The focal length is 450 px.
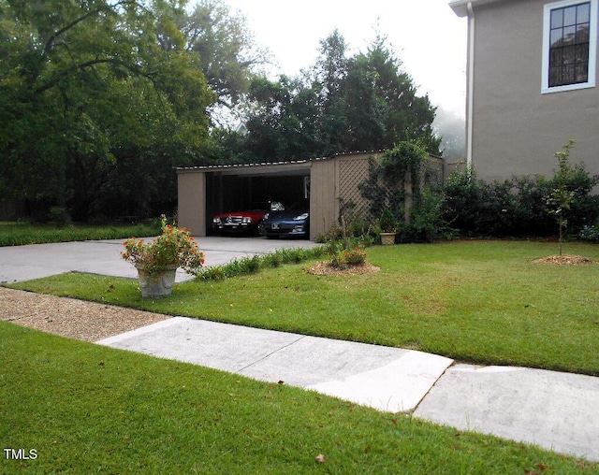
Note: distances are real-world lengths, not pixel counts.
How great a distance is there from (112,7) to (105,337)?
16413mm

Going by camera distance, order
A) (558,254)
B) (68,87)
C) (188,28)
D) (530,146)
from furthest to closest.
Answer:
1. (188,28)
2. (68,87)
3. (530,146)
4. (558,254)

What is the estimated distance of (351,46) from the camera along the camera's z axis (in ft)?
87.8

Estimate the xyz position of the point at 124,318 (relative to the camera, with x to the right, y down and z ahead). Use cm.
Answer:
(-206, 95, 525)

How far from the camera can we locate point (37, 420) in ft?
8.77

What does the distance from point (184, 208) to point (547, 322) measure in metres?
15.7

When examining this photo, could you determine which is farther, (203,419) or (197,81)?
(197,81)

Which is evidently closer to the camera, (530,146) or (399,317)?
(399,317)

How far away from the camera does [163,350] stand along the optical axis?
4.10 meters

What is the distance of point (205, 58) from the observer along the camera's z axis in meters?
31.9

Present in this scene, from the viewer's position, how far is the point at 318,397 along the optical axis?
297 centimetres

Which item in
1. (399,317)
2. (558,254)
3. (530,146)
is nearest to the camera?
(399,317)

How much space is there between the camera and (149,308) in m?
5.62

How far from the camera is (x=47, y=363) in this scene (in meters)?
3.59

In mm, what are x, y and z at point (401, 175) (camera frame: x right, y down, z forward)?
(2863, -1755, 12625)

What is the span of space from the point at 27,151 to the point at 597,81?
1907 cm

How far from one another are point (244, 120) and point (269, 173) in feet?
35.7

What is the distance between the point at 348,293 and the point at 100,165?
20.0 metres

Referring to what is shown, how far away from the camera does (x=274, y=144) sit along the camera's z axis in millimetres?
24578

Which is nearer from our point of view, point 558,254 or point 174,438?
point 174,438

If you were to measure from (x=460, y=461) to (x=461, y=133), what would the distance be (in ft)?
170

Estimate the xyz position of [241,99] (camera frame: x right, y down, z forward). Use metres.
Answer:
(-4.24, -10.16, 32.97)

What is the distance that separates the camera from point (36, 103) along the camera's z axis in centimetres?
1594
